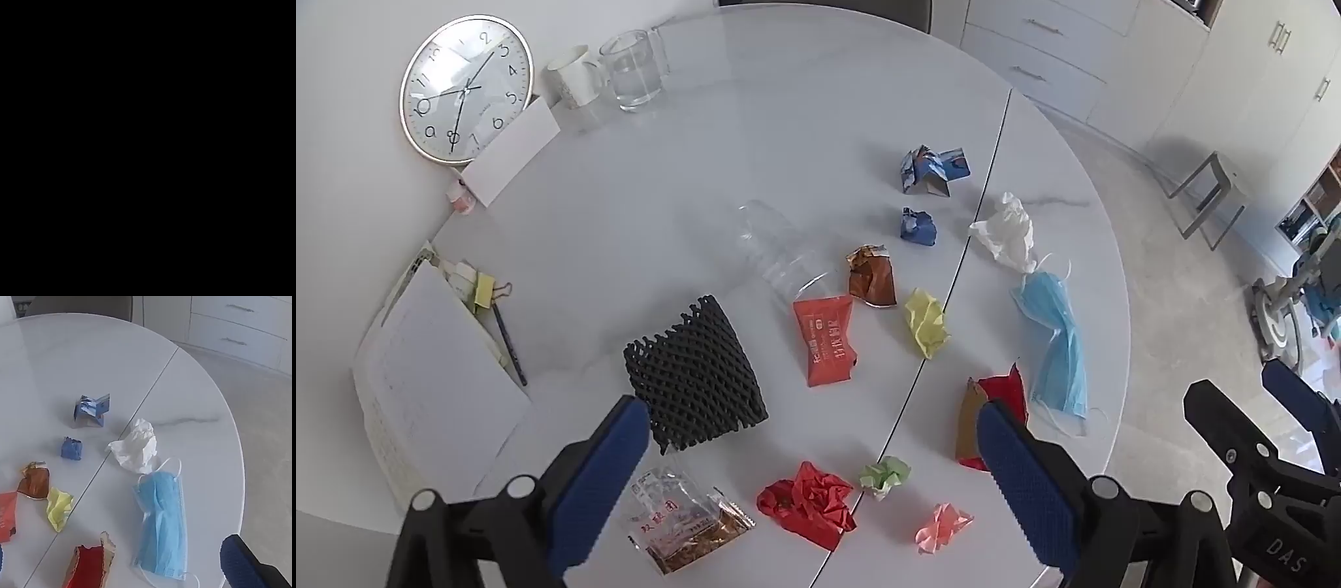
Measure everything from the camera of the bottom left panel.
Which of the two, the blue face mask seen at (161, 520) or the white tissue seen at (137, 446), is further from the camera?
The white tissue
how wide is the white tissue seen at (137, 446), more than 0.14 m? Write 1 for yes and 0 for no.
0
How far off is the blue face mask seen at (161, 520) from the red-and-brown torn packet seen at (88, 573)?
Roughly 0.11 m
